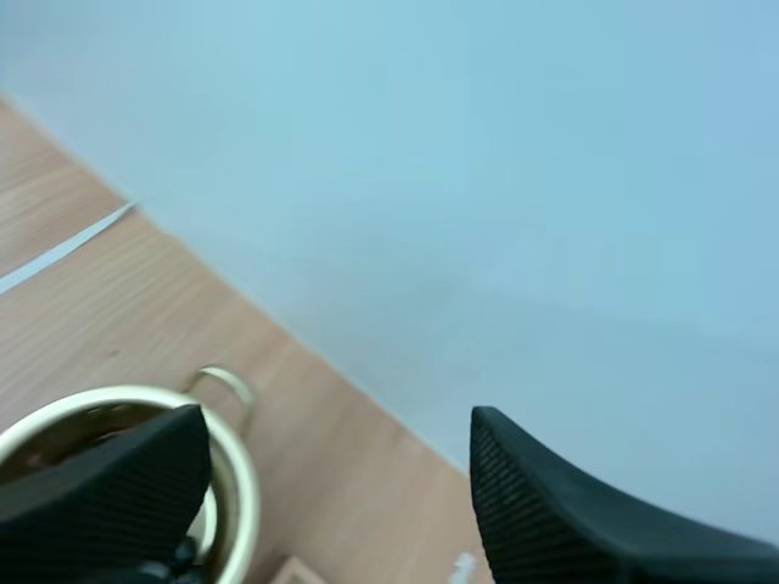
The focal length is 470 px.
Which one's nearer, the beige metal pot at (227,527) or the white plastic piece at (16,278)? The beige metal pot
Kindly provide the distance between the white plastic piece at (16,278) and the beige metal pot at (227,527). 0.29m
